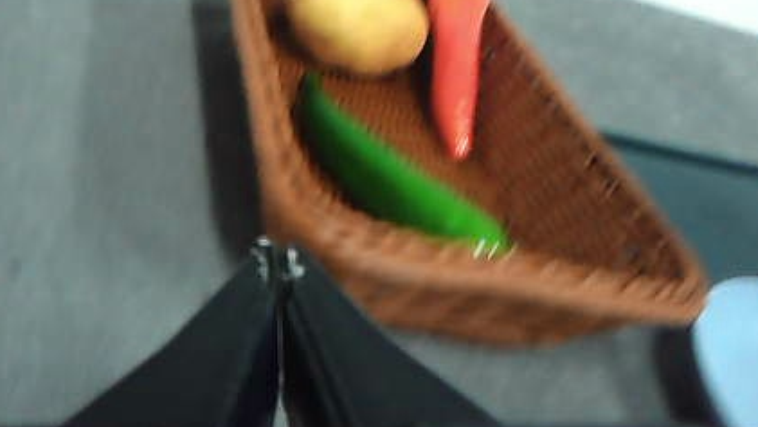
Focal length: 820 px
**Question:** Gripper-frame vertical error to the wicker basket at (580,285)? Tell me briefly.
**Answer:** 9.2 cm down.

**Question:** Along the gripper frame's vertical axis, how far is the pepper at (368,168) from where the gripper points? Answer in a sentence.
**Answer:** It's 8.4 cm down in the gripper's frame.

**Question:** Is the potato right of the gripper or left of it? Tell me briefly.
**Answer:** Easy: right.

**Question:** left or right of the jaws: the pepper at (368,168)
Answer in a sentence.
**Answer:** The answer is right.

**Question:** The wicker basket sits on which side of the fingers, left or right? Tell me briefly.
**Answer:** Looks like right.

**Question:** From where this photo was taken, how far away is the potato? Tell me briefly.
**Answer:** 44.5 cm from the camera.

